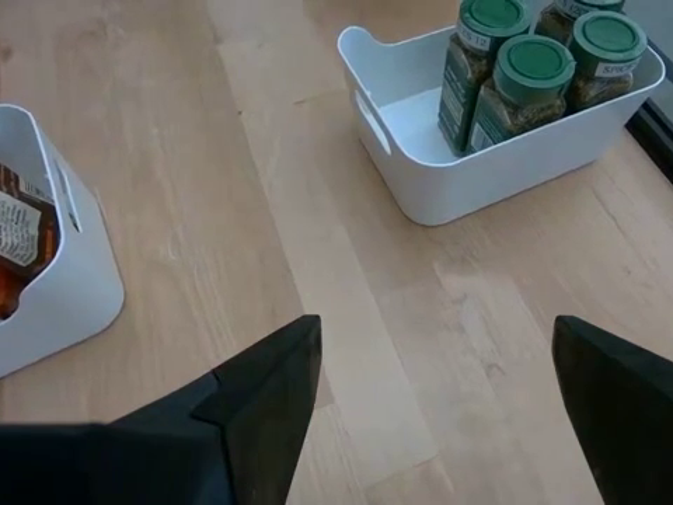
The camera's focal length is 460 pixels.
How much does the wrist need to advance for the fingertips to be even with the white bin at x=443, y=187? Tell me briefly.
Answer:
Around 18.2 centimetres forward.
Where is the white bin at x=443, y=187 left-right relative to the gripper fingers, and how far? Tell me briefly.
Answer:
From here, 1.8 centimetres right.
